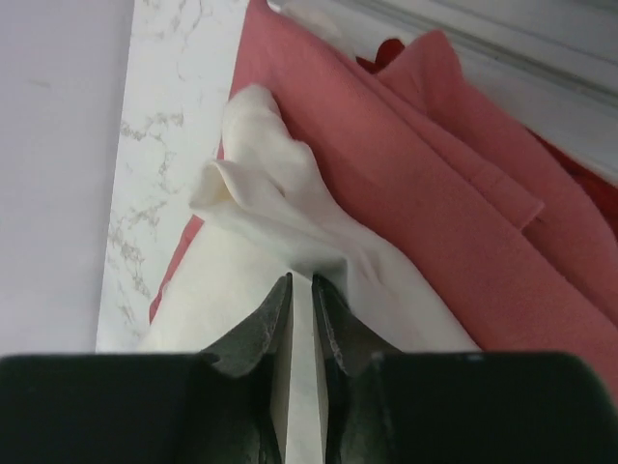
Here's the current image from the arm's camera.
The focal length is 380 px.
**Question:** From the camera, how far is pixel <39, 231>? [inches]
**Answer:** approx. 19.0 inches

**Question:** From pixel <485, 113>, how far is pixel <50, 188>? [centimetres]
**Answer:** approx. 49.8 centimetres

